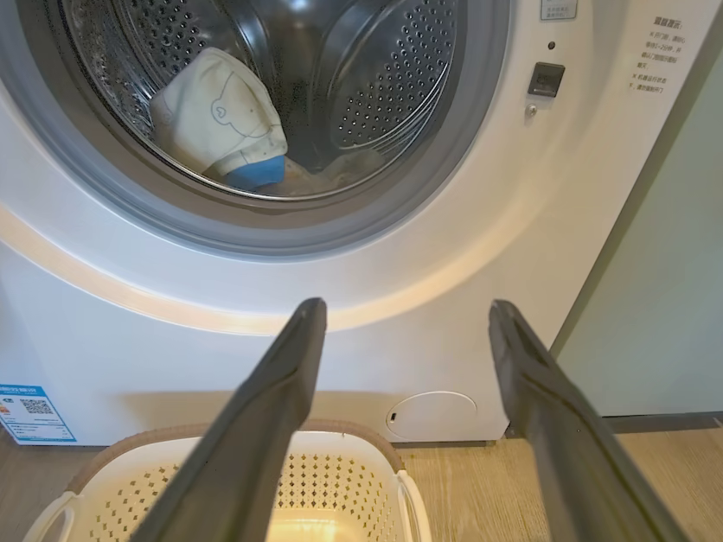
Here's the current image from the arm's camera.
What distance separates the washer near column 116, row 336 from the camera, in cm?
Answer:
42.0 cm
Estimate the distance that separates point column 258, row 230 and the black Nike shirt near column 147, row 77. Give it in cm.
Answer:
no black Nike shirt visible
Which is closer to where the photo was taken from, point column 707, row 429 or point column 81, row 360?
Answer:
point column 81, row 360
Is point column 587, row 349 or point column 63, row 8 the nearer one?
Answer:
point column 63, row 8
